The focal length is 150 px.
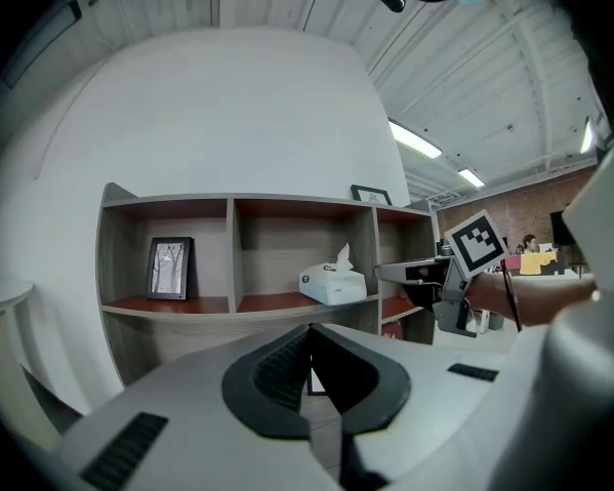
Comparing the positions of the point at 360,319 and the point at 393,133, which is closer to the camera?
the point at 360,319

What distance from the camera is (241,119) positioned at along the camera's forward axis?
40.1 centimetres

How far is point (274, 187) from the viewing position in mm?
414

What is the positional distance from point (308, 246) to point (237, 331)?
29.5 cm

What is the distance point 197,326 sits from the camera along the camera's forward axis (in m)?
0.319

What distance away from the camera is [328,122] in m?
0.494

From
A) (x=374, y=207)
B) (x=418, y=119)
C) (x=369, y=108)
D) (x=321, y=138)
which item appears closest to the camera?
(x=374, y=207)

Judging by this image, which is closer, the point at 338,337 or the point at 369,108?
the point at 338,337

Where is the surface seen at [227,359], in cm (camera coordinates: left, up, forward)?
(3.8, -5.5, 5.9)

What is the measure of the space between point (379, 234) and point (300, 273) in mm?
306

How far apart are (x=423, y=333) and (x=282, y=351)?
1.948ft

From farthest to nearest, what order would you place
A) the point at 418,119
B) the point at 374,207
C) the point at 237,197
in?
the point at 418,119
the point at 374,207
the point at 237,197

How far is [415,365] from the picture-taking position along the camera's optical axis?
0.159ft

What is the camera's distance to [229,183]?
0.379 metres

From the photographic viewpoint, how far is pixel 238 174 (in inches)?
15.27

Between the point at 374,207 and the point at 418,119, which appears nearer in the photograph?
the point at 374,207

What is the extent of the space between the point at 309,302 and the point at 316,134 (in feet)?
1.747

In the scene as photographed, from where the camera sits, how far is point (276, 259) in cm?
39.8

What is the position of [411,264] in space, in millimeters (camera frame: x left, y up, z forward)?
(-155, -29, 205)

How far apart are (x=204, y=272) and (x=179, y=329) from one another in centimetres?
17.1

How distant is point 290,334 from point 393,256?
1.733 feet

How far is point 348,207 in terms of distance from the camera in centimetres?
34.5

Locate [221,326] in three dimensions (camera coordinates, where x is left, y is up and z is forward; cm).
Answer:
(21.5, -20.6, 33.8)
